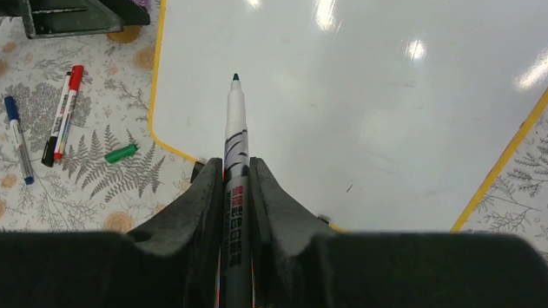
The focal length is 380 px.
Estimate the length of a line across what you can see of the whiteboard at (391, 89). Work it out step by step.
True size ≈ 34.9 cm
Edges: (159, 33), (532, 124)
Size in the image = √((532 - 159)² + (124 - 33)²) = 384 px
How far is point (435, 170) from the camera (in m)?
0.335
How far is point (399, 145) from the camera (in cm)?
34.0
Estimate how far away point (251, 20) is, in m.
0.356
